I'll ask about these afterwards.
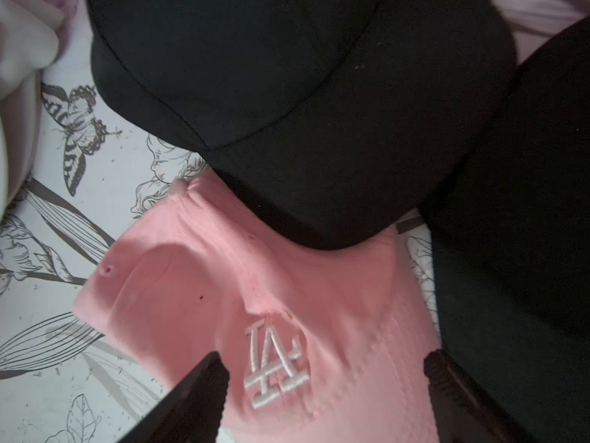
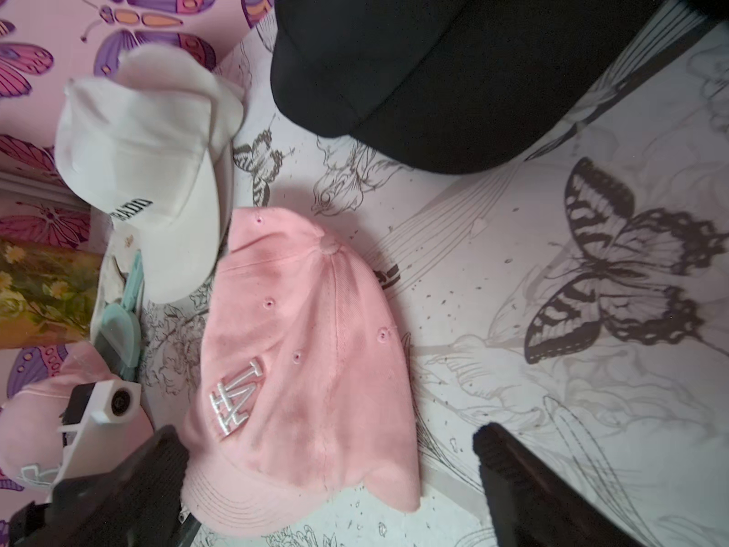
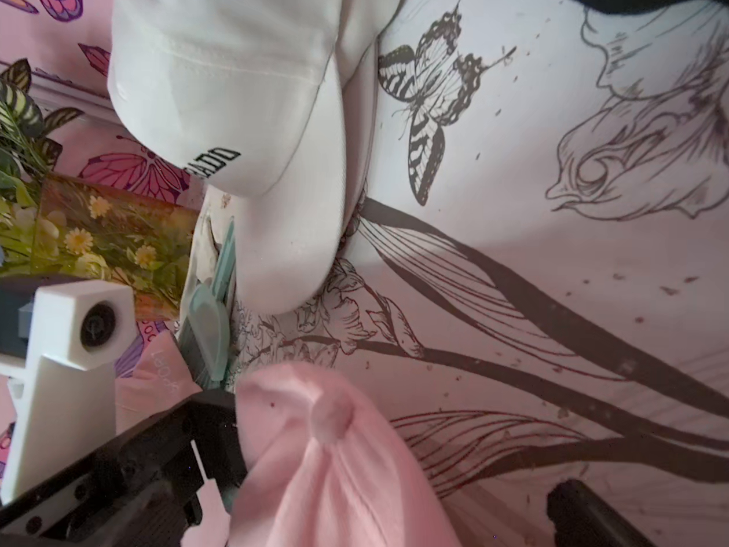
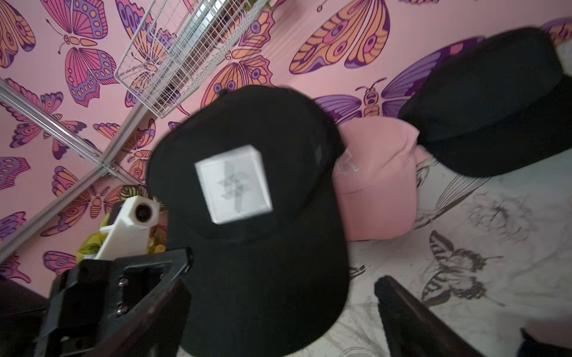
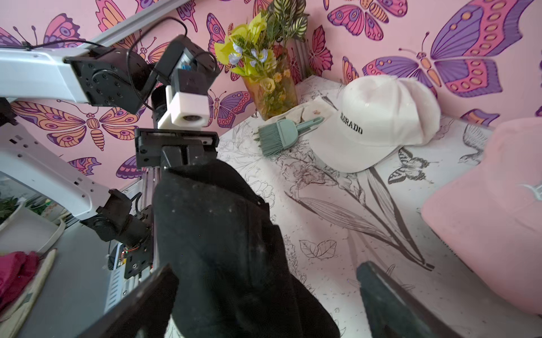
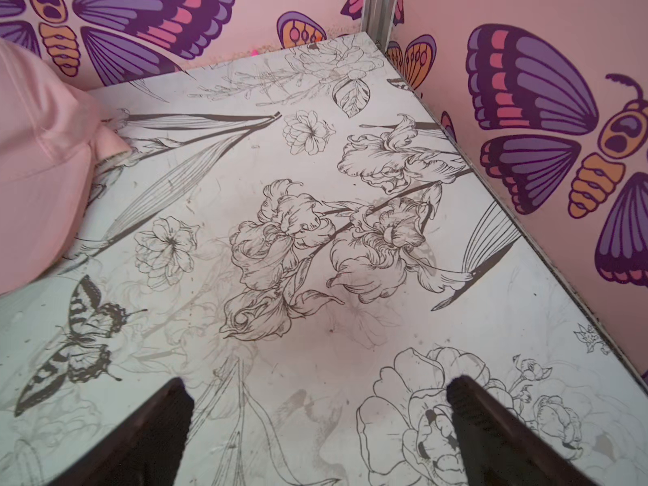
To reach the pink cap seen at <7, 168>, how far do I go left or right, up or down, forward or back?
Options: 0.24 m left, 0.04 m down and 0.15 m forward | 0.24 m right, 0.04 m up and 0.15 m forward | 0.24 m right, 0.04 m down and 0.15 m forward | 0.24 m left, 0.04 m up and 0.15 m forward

0.24 m left, 0.04 m up and 0.15 m forward

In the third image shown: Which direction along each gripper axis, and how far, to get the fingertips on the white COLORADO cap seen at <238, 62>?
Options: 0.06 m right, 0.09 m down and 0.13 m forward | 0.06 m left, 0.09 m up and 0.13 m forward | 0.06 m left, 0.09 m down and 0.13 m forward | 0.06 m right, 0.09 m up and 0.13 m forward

0.06 m left, 0.09 m up and 0.13 m forward

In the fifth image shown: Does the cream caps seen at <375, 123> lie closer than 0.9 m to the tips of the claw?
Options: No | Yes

Yes

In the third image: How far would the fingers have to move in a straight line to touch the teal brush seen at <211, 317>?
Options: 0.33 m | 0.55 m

0.33 m

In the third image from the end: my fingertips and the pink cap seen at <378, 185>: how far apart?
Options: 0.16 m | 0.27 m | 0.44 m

0.27 m

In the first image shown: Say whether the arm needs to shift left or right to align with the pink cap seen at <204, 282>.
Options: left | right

left

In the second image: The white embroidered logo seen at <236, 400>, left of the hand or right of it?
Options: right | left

left

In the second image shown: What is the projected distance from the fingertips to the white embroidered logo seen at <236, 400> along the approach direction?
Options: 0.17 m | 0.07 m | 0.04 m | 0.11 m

0.07 m

